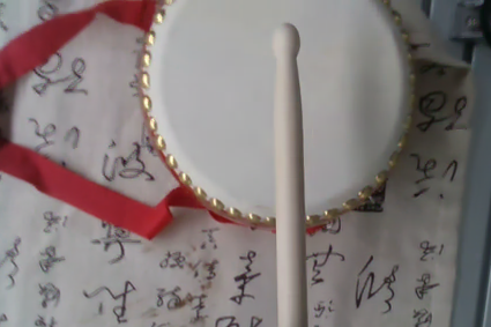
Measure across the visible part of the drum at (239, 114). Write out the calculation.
Real span ≈ 15.8 cm
Edges: (146, 114), (410, 114)
Span in pixels = 410 − 146 = 264 px
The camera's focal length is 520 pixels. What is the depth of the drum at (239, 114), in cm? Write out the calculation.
Depth = focal length × real span / span in pixels = 520 × 15.8 / 264 = 31.1 cm
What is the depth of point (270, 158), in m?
0.309
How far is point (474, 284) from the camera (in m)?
0.448
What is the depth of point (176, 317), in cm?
42.8
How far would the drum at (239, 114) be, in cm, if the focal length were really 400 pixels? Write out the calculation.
Depth = focal length × real span / span in pixels = 400 × 15.8 / 264 = 23.9 cm
